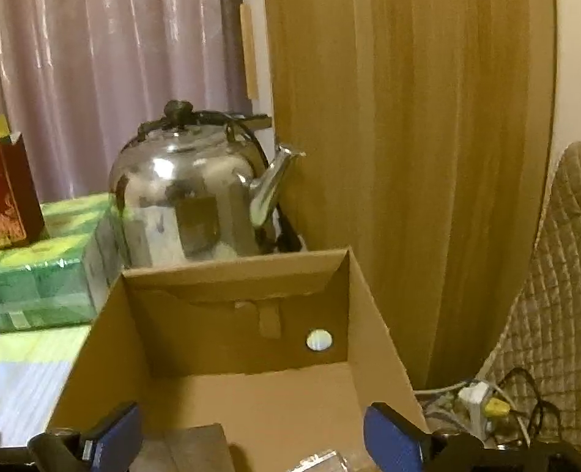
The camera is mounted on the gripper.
How far is pixel [420, 364] from me, looking through this camera?
Roughly 902 mm from the viewpoint.
Estimate depth: pixel [23, 361].
About 466 mm.
Tell which is farther away: pixel [46, 120] or pixel [224, 156].
pixel [46, 120]
What is the Euclidean distance between pixel [23, 361] and pixel [224, 156]?
Around 343 mm, point to point.
